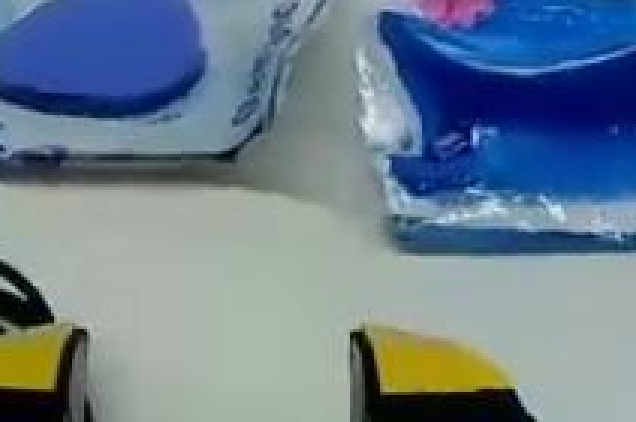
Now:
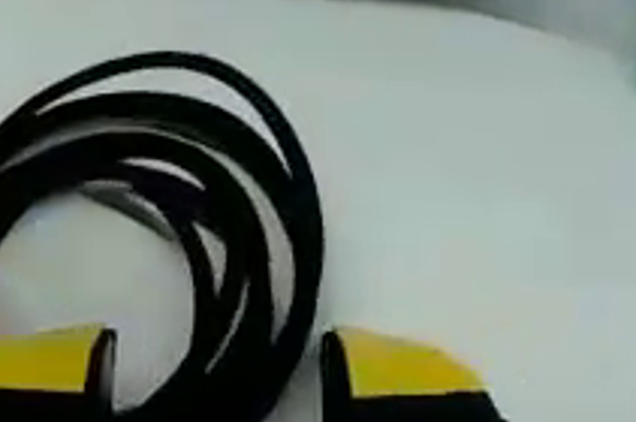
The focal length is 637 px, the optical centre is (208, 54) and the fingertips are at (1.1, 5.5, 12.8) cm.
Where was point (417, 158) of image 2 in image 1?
[171, 329]
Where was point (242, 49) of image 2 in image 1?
[38, 246]
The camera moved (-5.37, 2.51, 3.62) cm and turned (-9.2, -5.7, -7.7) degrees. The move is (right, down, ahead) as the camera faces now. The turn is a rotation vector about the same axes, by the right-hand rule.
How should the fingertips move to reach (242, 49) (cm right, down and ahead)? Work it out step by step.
Same point in image 1: (38, 246)
Lens distortion: too large to triangulate
Depth ≈ 18.9 cm
Right of the camera = (x - centre x) · depth / focal length = (242 - 208) · 18.9 / 637 = 1.0 cm
Down from the camera = (y - centre y) · depth / focal length = (49 - 54) · 18.9 / 637 = -0.1 cm
From the fingertips = (right, down, depth) - fingertips = (1.0, -0.1, 18.9) - (1.1, 5.5, 12.8) = (-0.1, -5.6, 6.1) cm
Between the fingers? no
